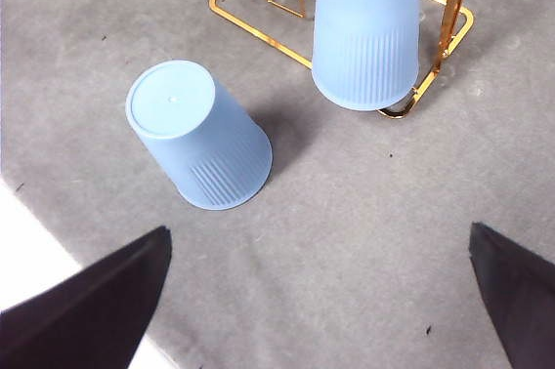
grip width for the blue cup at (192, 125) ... 0.065 metres
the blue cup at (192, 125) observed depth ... 0.260 metres
